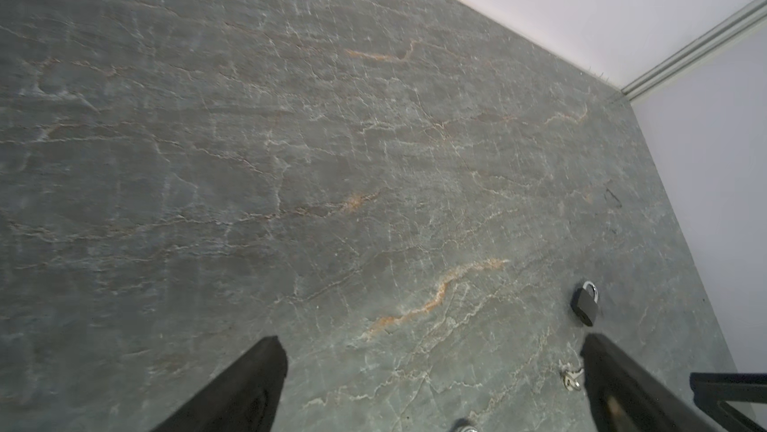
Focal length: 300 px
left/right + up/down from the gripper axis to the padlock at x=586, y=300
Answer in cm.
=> 20.0 cm right and 19.8 cm down
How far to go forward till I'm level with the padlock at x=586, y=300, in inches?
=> 8.2 in
